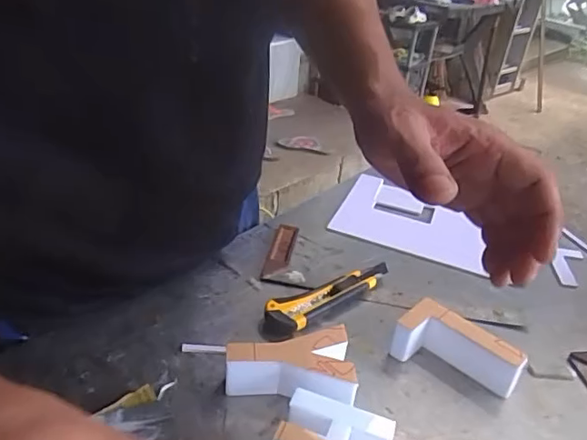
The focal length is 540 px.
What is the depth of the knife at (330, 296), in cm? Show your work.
Opposite edges: (264, 313), (387, 272)
Actual size across the view ≈ 14.2 cm
Apparent size = √((387 − 264)² + (313 − 272)²) = 130 px
Distance = focal length × actual size / apparent size = 540 × 14.2 / 130 = 59.0 cm
